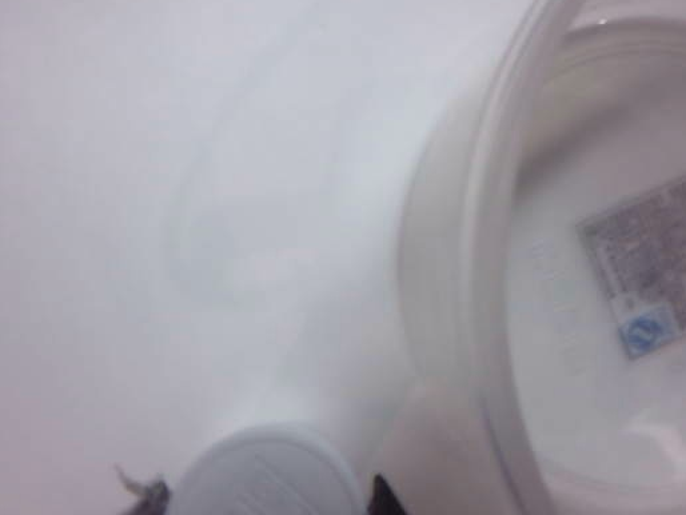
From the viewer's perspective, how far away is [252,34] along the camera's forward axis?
0.152m

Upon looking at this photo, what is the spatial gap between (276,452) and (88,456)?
3.14 inches

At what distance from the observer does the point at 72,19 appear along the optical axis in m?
0.146

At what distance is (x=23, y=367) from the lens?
0.146 metres

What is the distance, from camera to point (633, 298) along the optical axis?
0.166 metres

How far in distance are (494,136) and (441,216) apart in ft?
0.081

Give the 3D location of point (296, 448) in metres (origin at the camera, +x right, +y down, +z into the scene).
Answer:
(-0.007, 0.029, 0.092)

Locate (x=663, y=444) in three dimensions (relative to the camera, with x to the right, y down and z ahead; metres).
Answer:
(0.087, 0.051, 0.168)

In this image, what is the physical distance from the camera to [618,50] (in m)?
0.165

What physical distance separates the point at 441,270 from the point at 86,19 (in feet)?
0.353

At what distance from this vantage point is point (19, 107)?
0.476 feet

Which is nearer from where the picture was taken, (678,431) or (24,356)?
(24,356)

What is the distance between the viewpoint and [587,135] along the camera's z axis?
0.537 feet

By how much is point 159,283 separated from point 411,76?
8.3 centimetres

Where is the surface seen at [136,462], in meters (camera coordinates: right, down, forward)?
(-0.051, 0.051, 0.150)

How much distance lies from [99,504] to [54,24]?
118 millimetres

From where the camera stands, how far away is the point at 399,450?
0.520ft

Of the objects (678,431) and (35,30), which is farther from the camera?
(678,431)

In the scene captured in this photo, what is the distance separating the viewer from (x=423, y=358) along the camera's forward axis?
0.520 ft

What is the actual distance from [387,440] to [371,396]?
0.48 inches
